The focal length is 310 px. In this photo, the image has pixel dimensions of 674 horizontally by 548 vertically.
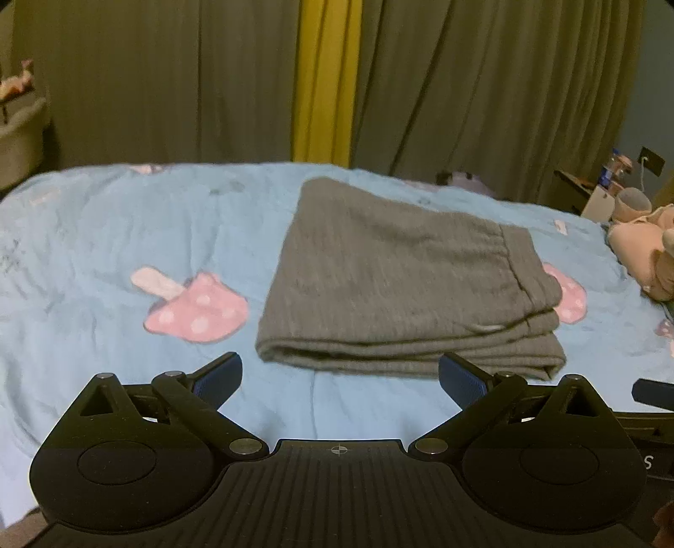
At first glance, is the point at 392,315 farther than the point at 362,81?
No

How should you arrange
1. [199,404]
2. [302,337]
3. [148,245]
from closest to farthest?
[199,404] < [302,337] < [148,245]

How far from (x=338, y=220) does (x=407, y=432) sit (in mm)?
251

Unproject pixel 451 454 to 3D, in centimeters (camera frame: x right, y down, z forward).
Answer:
(2.5, 3.9, 6.0)

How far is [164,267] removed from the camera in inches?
13.67

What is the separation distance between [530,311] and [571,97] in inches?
56.33

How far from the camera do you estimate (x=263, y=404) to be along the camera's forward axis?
0.250 metres

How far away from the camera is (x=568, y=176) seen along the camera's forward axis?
1.152 m

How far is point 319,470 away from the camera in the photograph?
5.5 centimetres

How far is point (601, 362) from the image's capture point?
0.325 meters

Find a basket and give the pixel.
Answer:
[21,135]

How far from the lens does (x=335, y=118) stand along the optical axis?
1122 millimetres

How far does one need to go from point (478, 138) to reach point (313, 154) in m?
0.742

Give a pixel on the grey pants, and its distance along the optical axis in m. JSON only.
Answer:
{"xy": [396, 274], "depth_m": 0.351}

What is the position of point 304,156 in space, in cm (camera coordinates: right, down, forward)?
(-15.1, -51.9, 122.5)

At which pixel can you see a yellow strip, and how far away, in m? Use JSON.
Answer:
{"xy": [324, 84], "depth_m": 1.036}

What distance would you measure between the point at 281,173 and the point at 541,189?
4.490ft

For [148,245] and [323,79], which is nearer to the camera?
[148,245]

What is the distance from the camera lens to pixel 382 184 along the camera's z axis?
630 millimetres

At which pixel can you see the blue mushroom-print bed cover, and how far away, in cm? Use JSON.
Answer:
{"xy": [105, 236], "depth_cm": 37.6}

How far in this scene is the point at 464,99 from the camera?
1.117 metres
